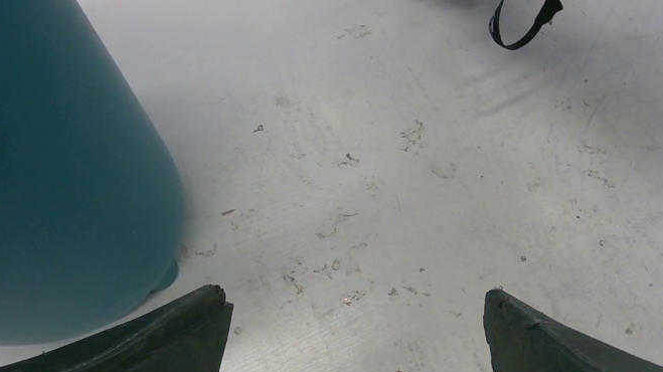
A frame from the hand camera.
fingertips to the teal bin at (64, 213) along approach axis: 7cm
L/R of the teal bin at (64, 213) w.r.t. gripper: left
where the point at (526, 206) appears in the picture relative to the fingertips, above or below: above
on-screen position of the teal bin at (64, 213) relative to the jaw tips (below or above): above
